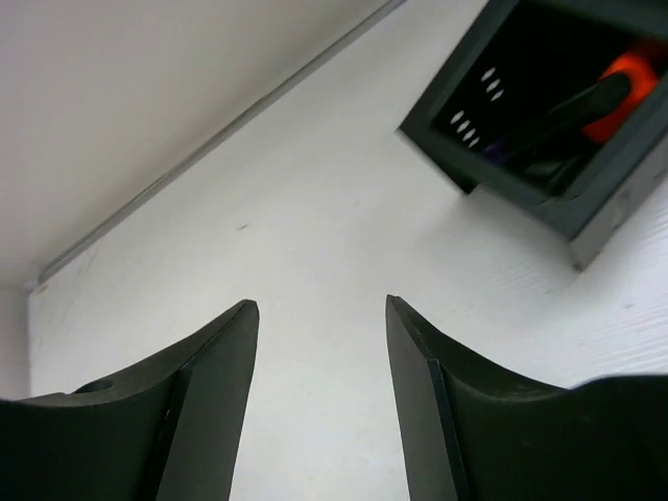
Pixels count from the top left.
depth of the black organiser at <501, 186> ... 19.1cm
camera proximity point <23, 170> vs the orange highlighter ... the orange highlighter
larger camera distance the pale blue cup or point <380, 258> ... can't see any pale blue cup
